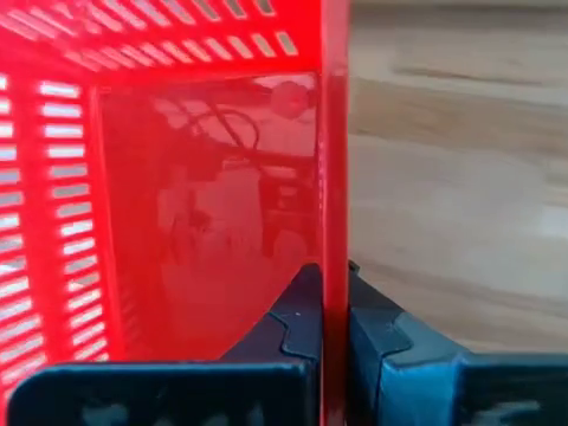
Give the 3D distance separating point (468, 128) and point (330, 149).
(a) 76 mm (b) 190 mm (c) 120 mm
b
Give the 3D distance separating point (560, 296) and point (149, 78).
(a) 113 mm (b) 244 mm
b
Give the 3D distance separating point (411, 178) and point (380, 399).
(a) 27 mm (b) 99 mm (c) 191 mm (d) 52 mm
c
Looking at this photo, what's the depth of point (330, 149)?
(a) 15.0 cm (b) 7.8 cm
b
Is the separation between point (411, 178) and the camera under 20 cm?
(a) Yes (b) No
b
